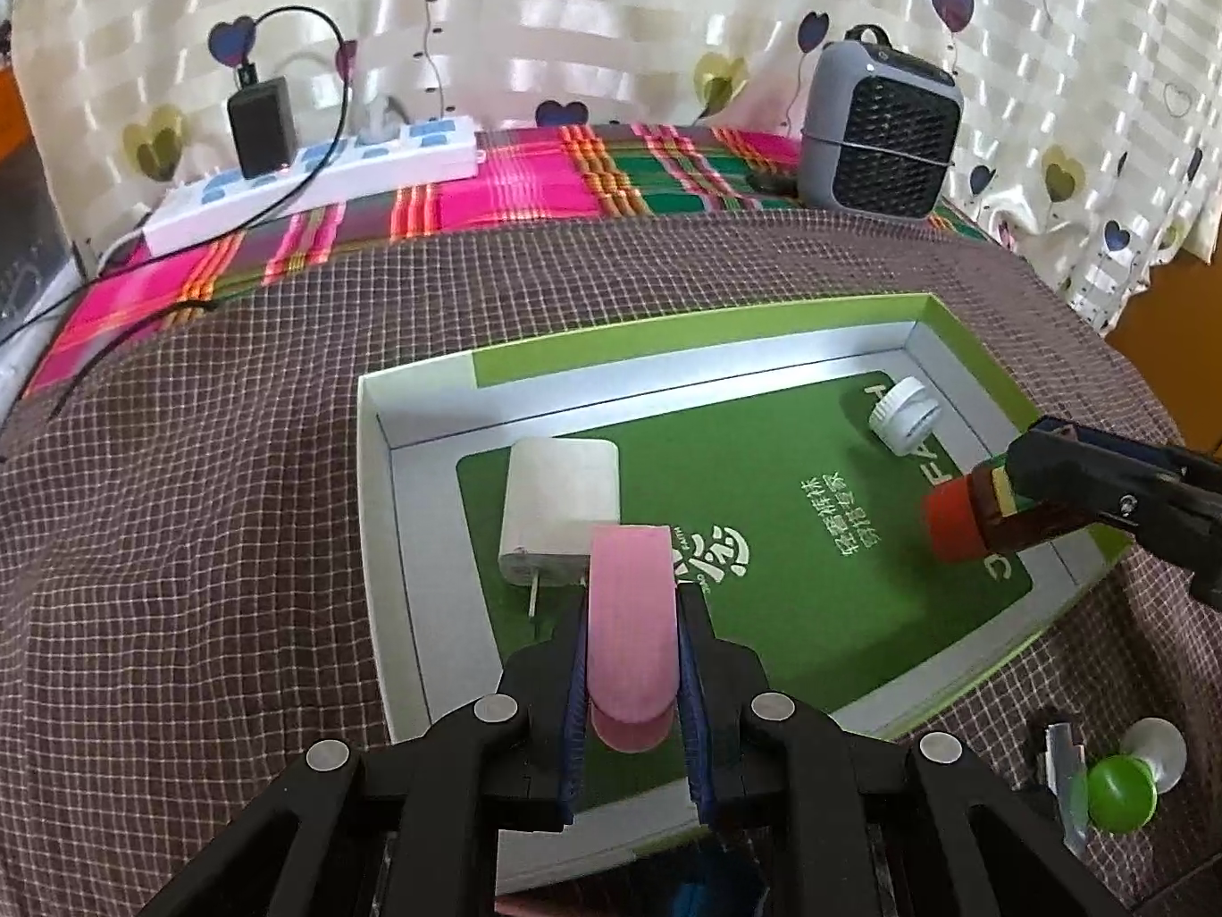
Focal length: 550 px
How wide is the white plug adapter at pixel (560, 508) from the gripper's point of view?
Roughly 3.2 cm

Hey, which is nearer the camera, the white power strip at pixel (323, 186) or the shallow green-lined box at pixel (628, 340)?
The shallow green-lined box

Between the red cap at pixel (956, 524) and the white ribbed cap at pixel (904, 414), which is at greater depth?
The white ribbed cap

